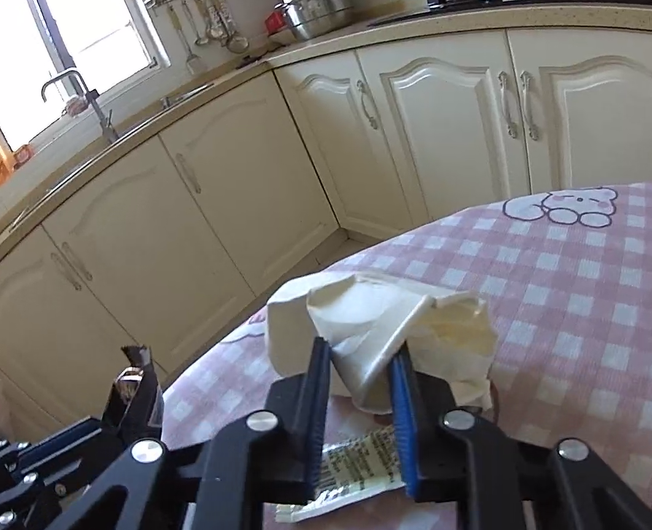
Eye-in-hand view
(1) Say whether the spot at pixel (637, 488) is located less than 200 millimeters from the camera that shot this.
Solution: yes
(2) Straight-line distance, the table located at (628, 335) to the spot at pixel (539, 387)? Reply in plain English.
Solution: Estimated: 51 millimeters.
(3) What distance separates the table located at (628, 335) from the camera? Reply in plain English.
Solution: About 128 millimeters.
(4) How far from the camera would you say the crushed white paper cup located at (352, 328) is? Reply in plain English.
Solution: It's about 124 millimeters away.
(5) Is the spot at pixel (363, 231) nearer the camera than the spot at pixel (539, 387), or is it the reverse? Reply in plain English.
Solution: Going with the spot at pixel (539, 387).
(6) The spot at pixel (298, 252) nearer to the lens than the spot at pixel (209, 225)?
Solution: no
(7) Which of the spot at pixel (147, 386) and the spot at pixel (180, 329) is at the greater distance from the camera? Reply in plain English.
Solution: It would be the spot at pixel (180, 329).
